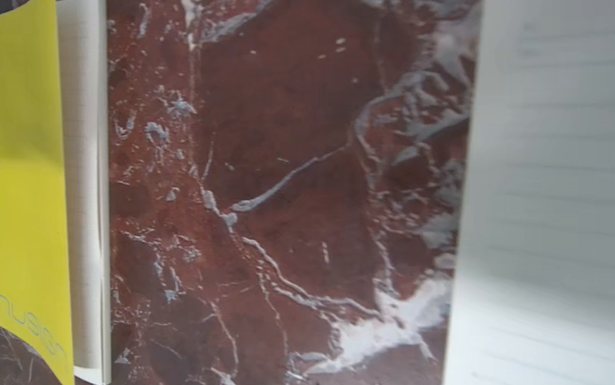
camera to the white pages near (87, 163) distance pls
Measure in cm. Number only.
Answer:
20.8
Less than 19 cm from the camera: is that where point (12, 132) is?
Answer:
no
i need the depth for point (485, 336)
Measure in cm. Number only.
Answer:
12.7
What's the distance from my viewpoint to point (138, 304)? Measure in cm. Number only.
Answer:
20.1
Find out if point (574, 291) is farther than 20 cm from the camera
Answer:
no
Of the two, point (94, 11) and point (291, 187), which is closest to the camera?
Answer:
point (291, 187)
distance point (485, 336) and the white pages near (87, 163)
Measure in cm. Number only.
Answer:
21.2
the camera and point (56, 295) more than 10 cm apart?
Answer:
yes
